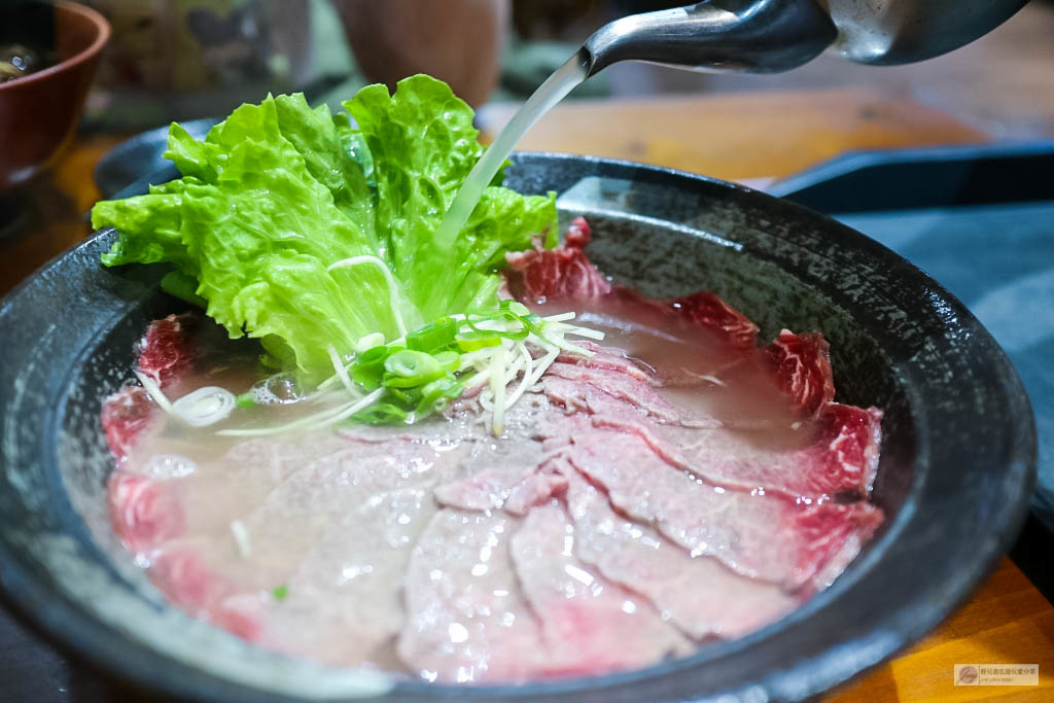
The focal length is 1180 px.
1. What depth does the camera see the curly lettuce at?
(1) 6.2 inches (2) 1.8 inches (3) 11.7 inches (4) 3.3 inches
(3) 11.7 inches
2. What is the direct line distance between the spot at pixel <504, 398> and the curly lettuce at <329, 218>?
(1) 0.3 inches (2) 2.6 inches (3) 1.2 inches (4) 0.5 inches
(2) 2.6 inches
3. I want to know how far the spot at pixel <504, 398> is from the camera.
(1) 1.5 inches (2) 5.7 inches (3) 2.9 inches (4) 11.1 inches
(4) 11.1 inches
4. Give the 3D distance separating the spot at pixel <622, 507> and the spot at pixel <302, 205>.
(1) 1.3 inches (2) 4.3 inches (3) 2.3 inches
(2) 4.3 inches
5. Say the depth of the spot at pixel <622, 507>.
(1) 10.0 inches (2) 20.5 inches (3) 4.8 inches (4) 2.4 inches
(1) 10.0 inches
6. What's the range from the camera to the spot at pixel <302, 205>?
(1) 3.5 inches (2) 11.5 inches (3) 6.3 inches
(2) 11.5 inches
